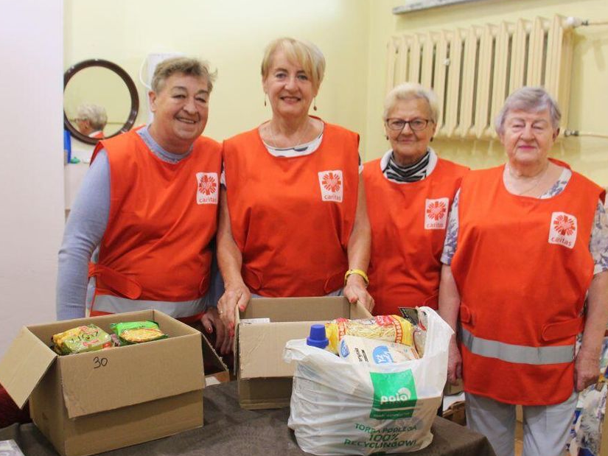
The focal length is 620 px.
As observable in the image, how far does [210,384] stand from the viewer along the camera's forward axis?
1.54 meters

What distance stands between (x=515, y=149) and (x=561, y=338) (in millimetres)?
591

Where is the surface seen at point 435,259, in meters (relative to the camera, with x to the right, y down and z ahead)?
(0.45, 0.11, 2.09)

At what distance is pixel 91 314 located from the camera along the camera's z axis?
1.86 metres

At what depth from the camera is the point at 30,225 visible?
2691mm

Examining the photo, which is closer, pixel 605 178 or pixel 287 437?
pixel 287 437

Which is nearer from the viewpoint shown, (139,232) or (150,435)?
(150,435)

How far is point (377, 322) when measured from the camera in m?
1.26

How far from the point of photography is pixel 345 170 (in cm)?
193

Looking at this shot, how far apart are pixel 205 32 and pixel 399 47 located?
3.94ft

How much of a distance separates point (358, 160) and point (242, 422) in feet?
3.26

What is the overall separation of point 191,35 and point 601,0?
2069 millimetres

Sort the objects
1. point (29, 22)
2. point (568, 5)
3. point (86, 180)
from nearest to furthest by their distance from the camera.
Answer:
point (86, 180)
point (29, 22)
point (568, 5)

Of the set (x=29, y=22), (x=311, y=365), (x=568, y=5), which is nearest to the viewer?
(x=311, y=365)

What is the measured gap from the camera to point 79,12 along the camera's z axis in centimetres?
292

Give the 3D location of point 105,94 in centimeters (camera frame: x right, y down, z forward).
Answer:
(-97, -65, 303)

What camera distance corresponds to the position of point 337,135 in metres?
1.97

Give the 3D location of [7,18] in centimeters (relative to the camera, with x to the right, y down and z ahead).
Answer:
(-121, -85, 254)

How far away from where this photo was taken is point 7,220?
2627 mm

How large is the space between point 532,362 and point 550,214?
45 centimetres

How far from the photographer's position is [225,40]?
347 cm

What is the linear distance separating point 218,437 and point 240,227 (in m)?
0.78

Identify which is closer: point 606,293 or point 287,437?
point 287,437
